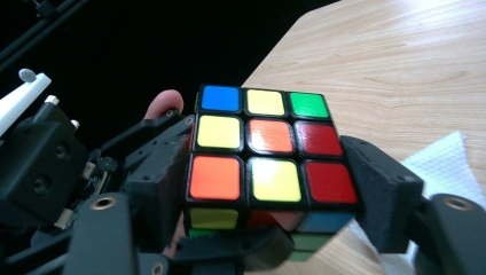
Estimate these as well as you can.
required jaw opening for the scrambled puzzle cube	5.4 cm
depth at the scrambled puzzle cube	7.8 cm
